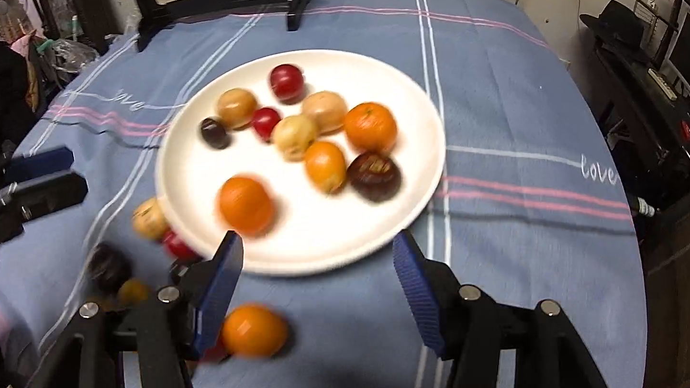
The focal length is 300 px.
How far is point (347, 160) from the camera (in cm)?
25.6
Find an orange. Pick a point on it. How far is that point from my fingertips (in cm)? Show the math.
Where the fingertips would meet: pixel (322, 242), depth ≈ 12.9 cm
Orange: pixel (370, 123), depth ≈ 23.5 cm
Ahead = object depth - fingertip depth = 23.5 - 12.9 = 10.6 cm
Right of the fingertips ≈ 4.0 cm
Down from the fingertips ≈ -6.7 cm
Total distance = √(ahead² + right² + down²) = √(10.6² + 4.0² + (-6.7)²) = 13.2 cm
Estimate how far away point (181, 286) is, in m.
0.078
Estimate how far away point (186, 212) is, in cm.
21.7
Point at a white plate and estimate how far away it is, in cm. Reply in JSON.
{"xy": [319, 231], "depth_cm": 21.6}
